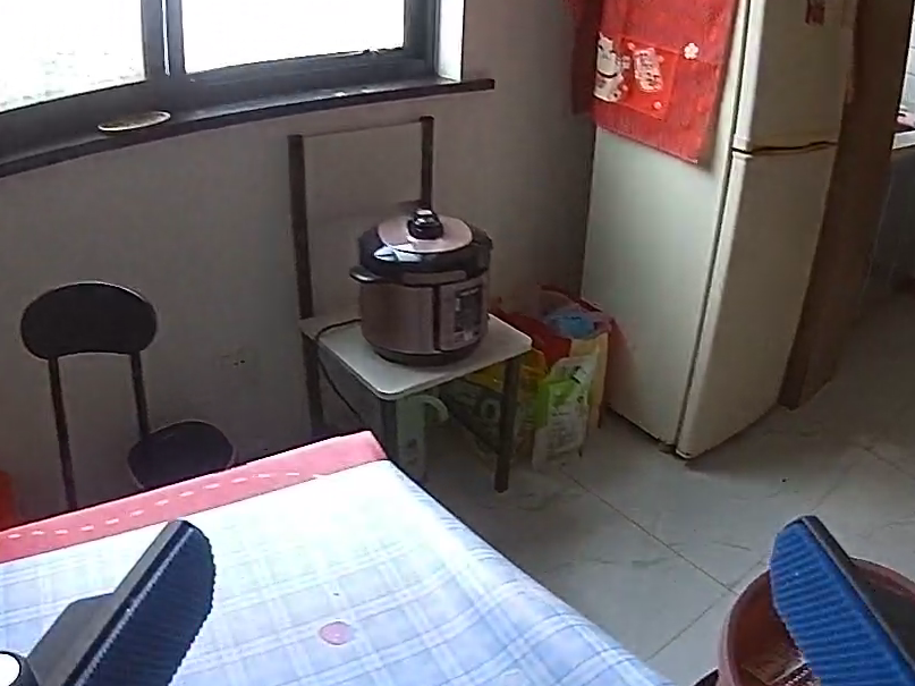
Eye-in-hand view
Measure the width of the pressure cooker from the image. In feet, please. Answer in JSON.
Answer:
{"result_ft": 0.9}
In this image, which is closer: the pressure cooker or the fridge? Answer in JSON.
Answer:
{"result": "pressure cooker"}
